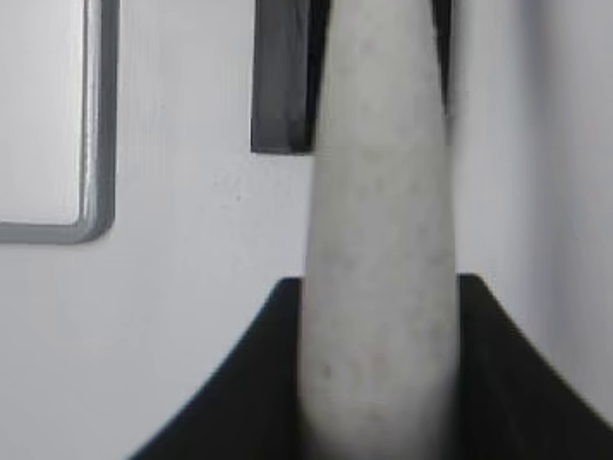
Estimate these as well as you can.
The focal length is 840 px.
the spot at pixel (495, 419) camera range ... 8.3 centimetres.
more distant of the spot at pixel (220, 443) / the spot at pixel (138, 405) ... The spot at pixel (138, 405).
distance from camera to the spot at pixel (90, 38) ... 33.4 centimetres.
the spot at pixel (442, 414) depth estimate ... 8.8 centimetres.
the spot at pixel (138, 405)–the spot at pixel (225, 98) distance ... 12.8 centimetres.
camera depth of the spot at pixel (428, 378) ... 8.8 centimetres.
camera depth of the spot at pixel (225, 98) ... 33.7 centimetres.
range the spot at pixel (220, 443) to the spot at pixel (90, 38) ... 28.1 centimetres.
